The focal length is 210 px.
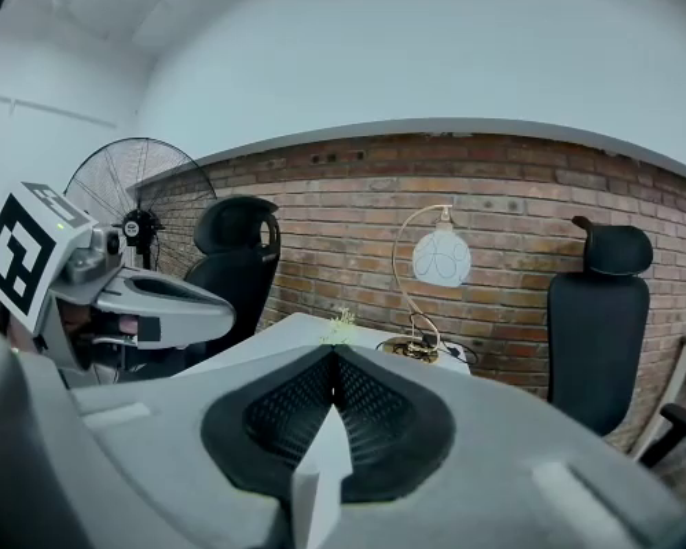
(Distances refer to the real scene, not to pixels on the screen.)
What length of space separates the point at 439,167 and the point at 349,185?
330 mm

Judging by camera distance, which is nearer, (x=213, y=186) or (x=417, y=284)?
(x=417, y=284)

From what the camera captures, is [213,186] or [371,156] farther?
[213,186]

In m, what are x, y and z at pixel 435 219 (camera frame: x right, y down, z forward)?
(0.311, -0.179, 0.653)

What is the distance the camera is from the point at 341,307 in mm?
819

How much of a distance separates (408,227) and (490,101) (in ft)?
1.561

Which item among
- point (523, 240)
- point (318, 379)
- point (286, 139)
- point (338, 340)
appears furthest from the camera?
point (286, 139)

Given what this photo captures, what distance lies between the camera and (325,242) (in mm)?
810

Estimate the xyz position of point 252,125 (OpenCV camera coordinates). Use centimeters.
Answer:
(-39.1, -62.4, 71.2)

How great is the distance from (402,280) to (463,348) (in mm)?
333

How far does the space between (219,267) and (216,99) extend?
106.8 cm

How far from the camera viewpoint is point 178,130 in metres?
0.948

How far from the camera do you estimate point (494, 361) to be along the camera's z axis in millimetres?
639

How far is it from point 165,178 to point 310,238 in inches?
53.00

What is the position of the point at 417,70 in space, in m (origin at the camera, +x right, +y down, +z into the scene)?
(0.241, -0.628, 0.455)

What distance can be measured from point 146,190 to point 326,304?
5.443ft

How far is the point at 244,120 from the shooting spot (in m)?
0.726

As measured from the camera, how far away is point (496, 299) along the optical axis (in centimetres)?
61.5

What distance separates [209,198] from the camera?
1043 millimetres

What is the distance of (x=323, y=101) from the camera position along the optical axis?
0.583 meters

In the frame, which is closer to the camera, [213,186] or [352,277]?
[352,277]

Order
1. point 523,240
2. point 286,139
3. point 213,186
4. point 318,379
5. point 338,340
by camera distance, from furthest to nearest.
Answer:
point 213,186 > point 286,139 > point 523,240 > point 338,340 > point 318,379

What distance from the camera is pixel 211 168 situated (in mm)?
1016
